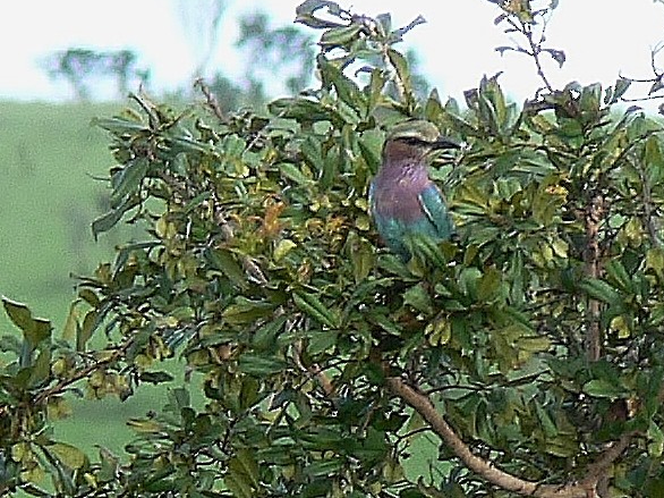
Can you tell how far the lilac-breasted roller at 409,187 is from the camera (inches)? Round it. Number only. 83
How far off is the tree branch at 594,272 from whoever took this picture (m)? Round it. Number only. 2.09
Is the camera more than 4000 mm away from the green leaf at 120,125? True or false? False
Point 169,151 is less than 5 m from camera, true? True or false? True
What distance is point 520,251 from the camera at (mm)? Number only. 1986
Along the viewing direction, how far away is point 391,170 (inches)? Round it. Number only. 83
